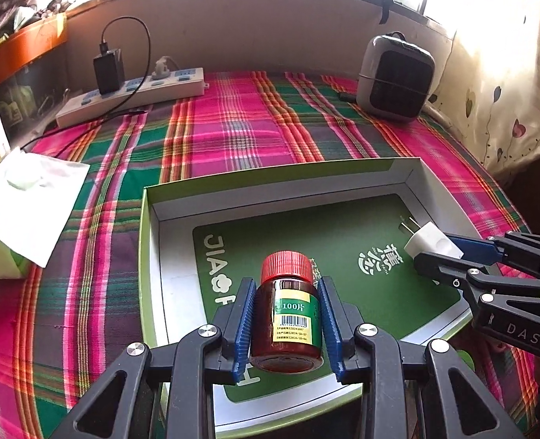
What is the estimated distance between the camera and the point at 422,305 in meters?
0.144

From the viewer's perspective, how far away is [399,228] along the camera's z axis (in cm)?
18.8

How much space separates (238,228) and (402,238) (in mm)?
134

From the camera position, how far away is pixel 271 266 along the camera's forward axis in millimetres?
118

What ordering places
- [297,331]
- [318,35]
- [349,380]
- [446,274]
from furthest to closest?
[318,35], [446,274], [297,331], [349,380]

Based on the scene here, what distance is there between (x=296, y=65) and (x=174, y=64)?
25.2 cm

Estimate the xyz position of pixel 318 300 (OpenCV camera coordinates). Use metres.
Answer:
(0.022, 0.037, 0.103)

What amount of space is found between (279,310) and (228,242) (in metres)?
0.081

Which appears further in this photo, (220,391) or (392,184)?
(392,184)

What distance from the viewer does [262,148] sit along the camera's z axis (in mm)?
240

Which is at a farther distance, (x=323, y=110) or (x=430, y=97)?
(x=430, y=97)

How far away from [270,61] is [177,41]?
0.201m

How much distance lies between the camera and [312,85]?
38.6 cm

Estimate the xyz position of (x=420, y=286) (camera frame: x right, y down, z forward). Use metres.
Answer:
(0.114, 0.051, 0.154)

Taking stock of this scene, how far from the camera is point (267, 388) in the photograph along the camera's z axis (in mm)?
107

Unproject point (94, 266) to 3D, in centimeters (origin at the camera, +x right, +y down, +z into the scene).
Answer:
(-13.1, 3.4, 14.3)

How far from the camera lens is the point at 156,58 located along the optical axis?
38.7 cm

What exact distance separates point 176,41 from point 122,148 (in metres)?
0.319

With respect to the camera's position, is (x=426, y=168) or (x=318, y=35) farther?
(x=318, y=35)

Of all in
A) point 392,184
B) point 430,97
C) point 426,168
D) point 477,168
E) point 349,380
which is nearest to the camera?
point 349,380

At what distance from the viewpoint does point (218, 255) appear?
158 millimetres

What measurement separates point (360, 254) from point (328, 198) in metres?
0.056

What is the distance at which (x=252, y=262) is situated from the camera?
0.158 metres
